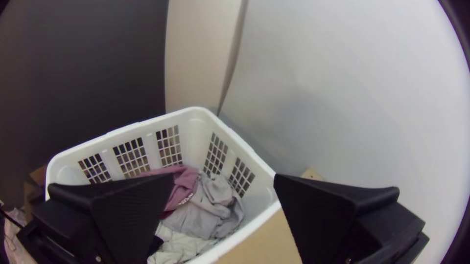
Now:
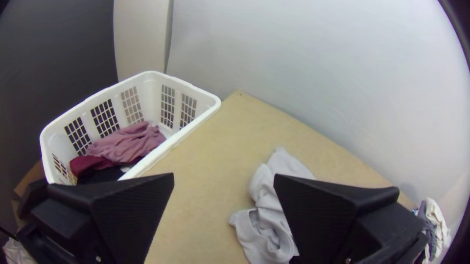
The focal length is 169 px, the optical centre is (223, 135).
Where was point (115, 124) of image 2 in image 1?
[145, 165]
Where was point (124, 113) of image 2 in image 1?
[158, 154]
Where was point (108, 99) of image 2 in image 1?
[138, 138]
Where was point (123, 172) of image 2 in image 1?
hidden
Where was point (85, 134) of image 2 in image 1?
[104, 171]
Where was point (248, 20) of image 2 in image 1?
[353, 80]
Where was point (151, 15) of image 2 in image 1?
[212, 29]
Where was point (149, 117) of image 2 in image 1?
[189, 161]
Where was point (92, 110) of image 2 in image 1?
[115, 147]
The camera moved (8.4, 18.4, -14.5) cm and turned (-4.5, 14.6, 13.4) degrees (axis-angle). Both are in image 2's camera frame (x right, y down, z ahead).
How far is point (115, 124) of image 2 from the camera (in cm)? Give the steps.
Match in image 1: (145, 165)
Lens distortion: too large to triangulate
Depth ≈ 61.0 cm
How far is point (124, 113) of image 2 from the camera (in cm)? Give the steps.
Match in image 1: (158, 154)
Lens distortion: too large to triangulate
Depth ≈ 62.6 cm
